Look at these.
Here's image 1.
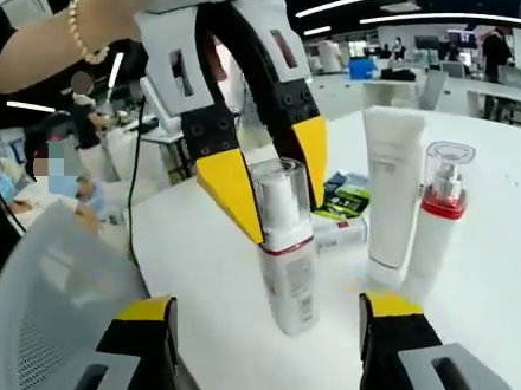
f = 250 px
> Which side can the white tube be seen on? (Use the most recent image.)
right
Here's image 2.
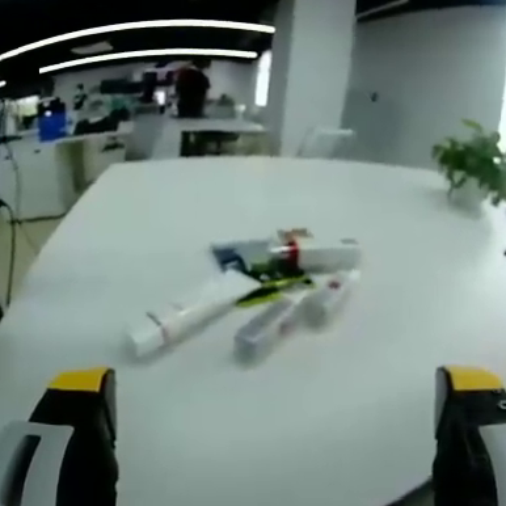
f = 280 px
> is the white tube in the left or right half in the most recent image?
left
